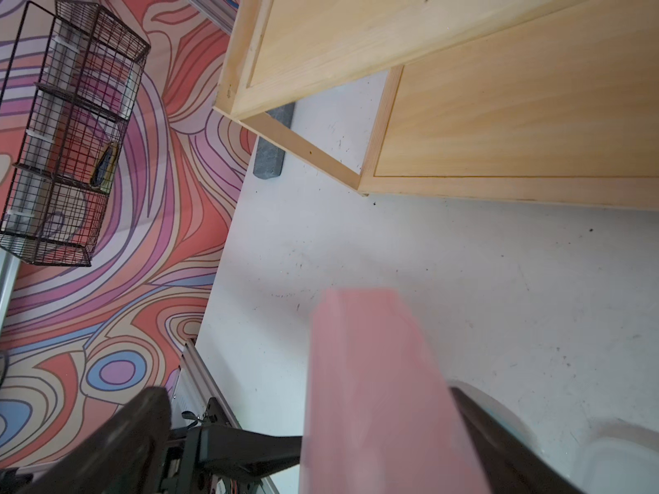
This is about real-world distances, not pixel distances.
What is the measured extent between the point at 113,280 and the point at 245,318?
309mm

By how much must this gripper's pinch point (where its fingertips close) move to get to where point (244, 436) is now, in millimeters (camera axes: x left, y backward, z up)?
(48, -80, -64)

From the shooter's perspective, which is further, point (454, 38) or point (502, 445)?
point (454, 38)

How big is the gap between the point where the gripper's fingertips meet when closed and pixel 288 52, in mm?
216

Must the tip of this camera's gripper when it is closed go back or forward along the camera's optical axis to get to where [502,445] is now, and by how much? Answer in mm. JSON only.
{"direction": "back", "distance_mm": 24}

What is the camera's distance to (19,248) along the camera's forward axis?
17.05 inches

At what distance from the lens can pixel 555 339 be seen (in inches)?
9.41

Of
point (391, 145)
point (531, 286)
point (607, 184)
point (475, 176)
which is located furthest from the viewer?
point (391, 145)

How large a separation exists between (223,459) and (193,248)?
584 mm

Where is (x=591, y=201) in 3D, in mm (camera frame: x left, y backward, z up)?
(-183, -212, 30)

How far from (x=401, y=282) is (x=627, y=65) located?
0.778ft

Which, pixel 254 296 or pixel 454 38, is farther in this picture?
pixel 254 296

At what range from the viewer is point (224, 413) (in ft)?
1.70

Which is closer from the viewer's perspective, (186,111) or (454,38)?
(454,38)

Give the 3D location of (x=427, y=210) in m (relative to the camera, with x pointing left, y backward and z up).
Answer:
(-0.113, -0.338, 0.040)

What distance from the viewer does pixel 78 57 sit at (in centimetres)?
43.8

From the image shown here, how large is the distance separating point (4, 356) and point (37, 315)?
8.3 cm

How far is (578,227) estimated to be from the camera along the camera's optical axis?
24.5 centimetres

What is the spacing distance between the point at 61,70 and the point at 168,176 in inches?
9.05

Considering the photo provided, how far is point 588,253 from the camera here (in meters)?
0.24

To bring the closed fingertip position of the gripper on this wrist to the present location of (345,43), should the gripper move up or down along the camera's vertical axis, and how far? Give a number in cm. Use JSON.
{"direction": "up", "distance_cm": 15.8}

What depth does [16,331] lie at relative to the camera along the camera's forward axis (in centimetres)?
47.3

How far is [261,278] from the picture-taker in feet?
1.76

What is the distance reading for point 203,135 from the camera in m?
0.63

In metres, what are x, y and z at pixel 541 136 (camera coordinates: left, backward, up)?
(-0.172, -0.242, 0.085)

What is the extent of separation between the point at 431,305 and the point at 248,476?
224 millimetres

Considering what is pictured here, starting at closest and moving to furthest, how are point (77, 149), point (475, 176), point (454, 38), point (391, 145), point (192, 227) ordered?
point (454, 38), point (475, 176), point (391, 145), point (77, 149), point (192, 227)
